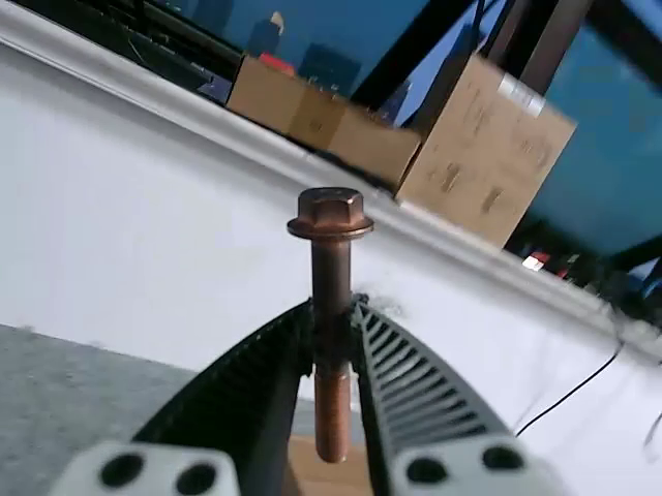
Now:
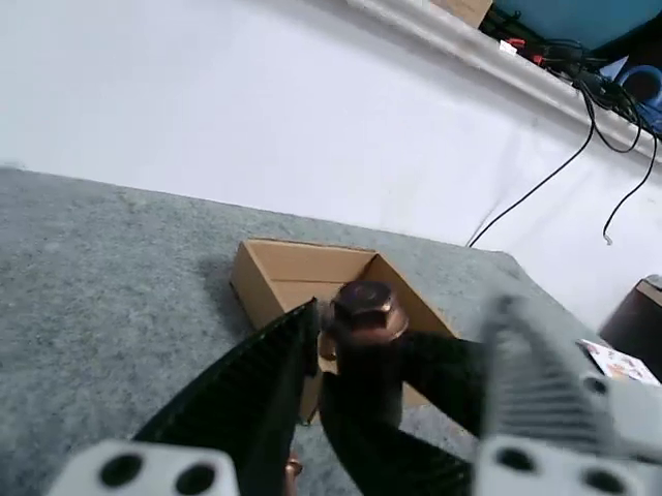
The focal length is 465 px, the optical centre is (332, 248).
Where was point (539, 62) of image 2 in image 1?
[563, 276]
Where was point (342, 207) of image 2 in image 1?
hidden
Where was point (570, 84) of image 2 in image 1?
[595, 296]
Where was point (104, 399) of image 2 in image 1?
out of view
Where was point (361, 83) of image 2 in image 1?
[400, 287]
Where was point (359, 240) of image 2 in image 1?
hidden
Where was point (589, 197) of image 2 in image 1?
[627, 405]
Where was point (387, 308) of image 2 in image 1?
moved
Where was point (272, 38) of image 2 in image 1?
hidden
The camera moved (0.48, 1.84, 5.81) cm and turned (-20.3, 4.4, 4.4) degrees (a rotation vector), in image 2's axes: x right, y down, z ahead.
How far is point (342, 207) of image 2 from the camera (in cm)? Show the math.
Match in image 1: hidden, so can't triangulate
Depth ≈ 59.5 cm
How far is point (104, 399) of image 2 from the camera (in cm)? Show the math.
Match in image 1: out of view, so can't triangulate
Depth ≈ 25.2 cm
